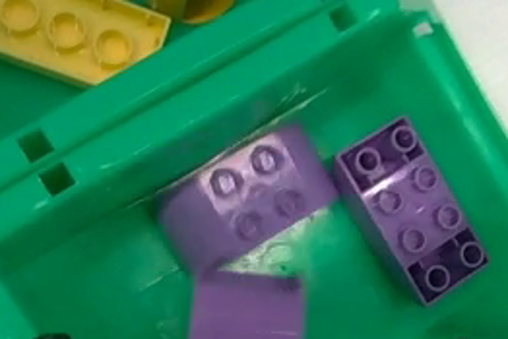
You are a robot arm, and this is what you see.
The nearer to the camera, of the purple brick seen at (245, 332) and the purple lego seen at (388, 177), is the purple brick.
